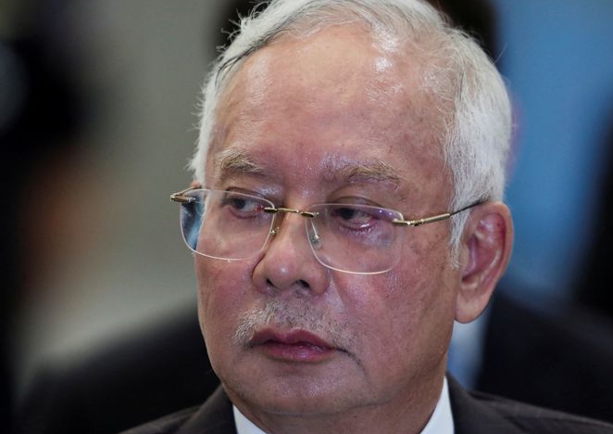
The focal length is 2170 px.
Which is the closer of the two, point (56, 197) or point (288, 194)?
point (288, 194)

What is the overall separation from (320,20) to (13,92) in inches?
81.9

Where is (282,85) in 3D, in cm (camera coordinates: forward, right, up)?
(498, -5, 30)

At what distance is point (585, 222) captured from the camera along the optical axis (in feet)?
24.5

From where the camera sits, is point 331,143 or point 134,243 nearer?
point 331,143

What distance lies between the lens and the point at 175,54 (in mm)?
7293

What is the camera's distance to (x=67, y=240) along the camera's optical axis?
23.7 ft

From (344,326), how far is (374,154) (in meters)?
0.40

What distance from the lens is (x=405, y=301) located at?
492cm

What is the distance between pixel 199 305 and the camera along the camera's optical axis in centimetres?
517

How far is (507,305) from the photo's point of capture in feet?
25.9

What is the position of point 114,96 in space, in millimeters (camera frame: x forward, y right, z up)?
(7191, -637, 398)

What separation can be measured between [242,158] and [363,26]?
1.63ft

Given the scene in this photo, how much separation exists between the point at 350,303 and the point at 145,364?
95.4 inches

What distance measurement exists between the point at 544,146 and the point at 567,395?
0.86m

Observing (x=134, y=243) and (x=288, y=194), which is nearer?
(x=288, y=194)

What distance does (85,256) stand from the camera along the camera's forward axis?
723cm

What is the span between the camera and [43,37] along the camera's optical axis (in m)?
7.06

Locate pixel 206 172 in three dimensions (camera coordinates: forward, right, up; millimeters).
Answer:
(5298, -243, 107)

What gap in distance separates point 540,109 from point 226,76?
220 centimetres

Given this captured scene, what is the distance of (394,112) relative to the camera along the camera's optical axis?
4.95 m
